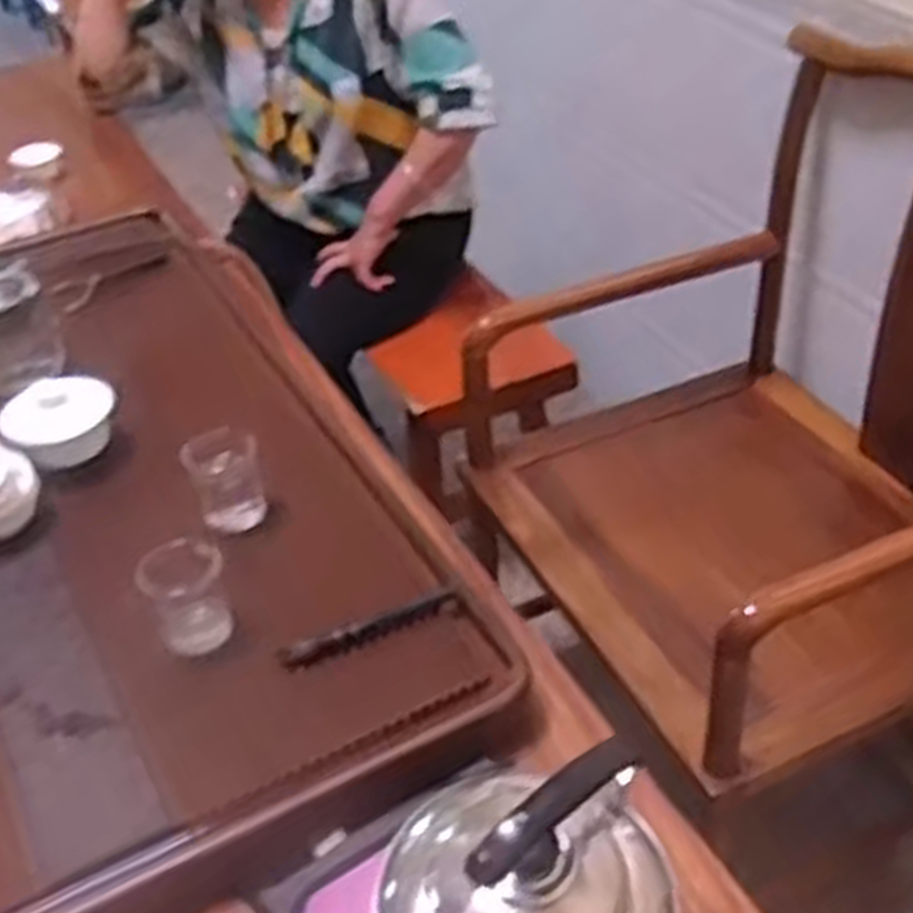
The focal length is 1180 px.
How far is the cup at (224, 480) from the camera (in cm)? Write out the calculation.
Endpoints: (210, 430), (247, 532)
True size ≈ 8.5 cm
Apparent size = √((247 - 210)² + (532 - 430)²) = 109 px
Depth = focal length × true size / apparent size = 1180 × 8.5 / 109 = 92.0 cm
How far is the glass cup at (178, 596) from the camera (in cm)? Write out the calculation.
Endpoints: (166, 542), (217, 650)
True size ≈ 8.5 cm
Apparent size = √((217 - 166)² + (650 - 542)²) = 119 px
Depth = focal length × true size / apparent size = 1180 × 8.5 / 119 = 84.3 cm
